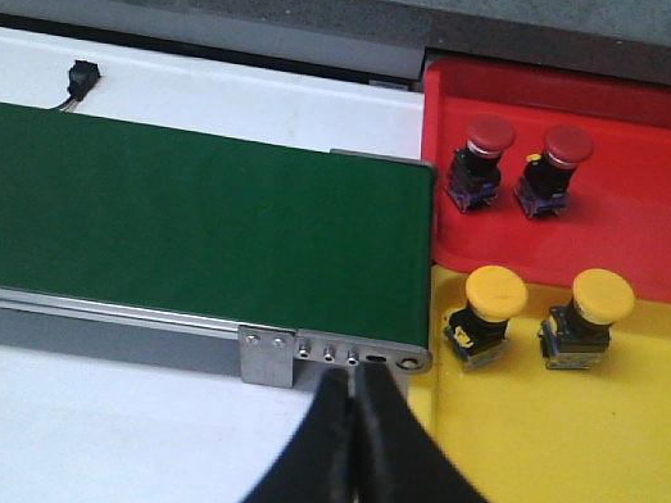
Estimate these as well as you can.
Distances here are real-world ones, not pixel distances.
- straight-line distance pixel [475, 463] to pixel [39, 488]: 10 inches
- lens-to-pixel [665, 376] distance: 17 inches
- depth reading for pixel [483, 150]: 18 inches
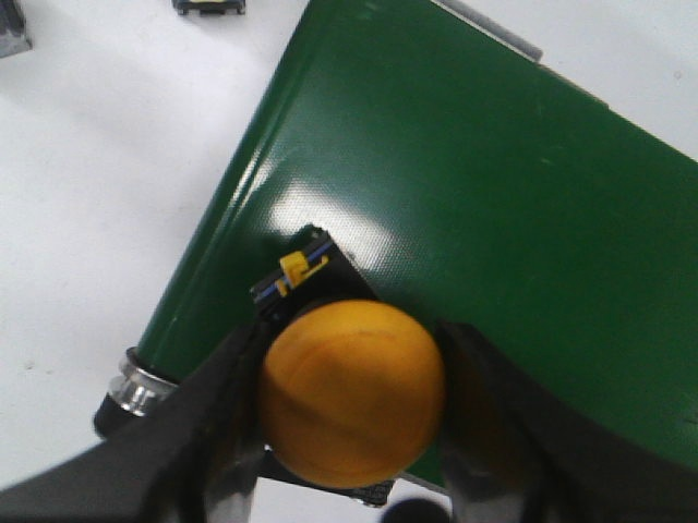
- straight-line distance pixel [669, 116] to pixel [611, 402]: 6 inches
- lens-to-pixel [614, 171] distance: 8 inches
- depth reading for pixel [611, 402]: 8 inches
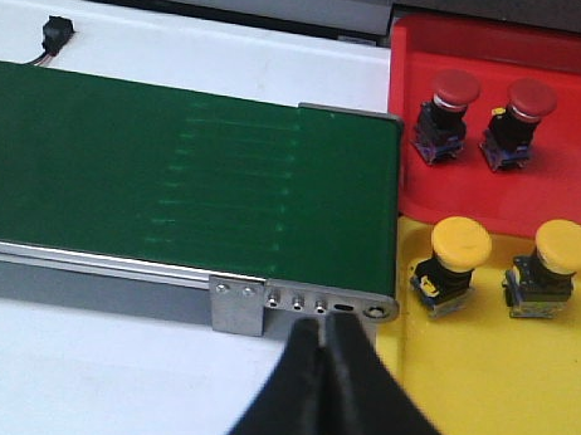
- straight-line distance pixel [482, 375] to pixel [226, 160]: 9 inches
- lens-to-pixel [482, 375] distance: 16 inches
- depth reading for pixel [77, 382]: 16 inches
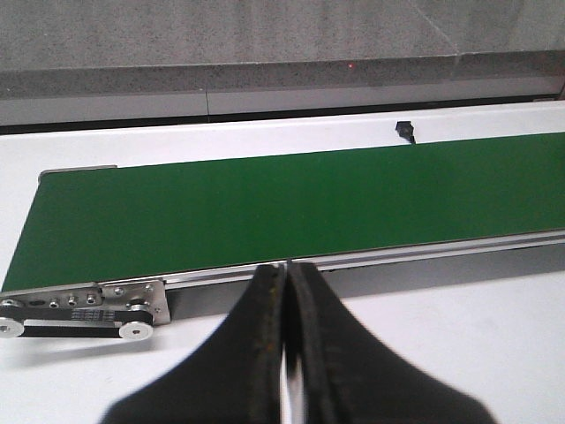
- straight-line distance pixel [372, 322] to pixel [367, 79]: 15 inches
- lens-to-pixel [128, 381] distance: 15 inches
- depth reading for pixel [479, 114]: 27 inches
